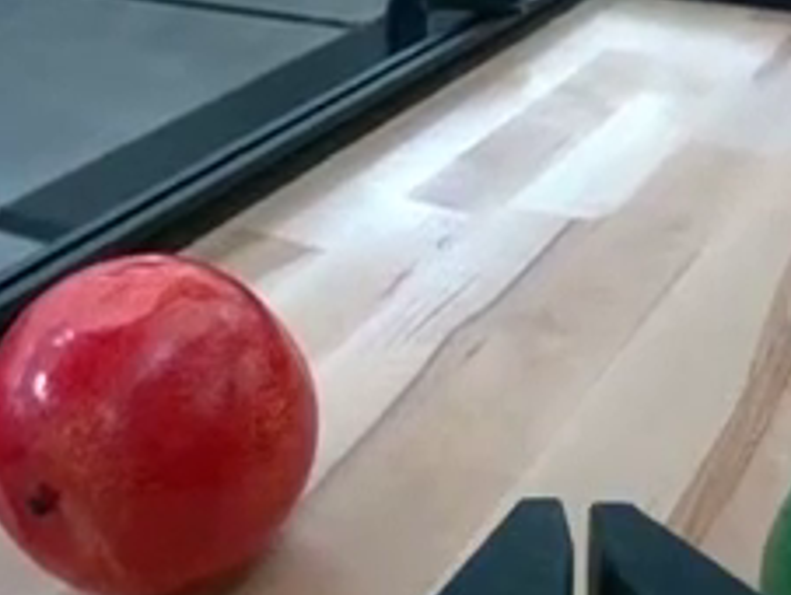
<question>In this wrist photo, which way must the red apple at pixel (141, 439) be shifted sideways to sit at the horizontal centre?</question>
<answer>Right.</answer>
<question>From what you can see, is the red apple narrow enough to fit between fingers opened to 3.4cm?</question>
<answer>No.</answer>
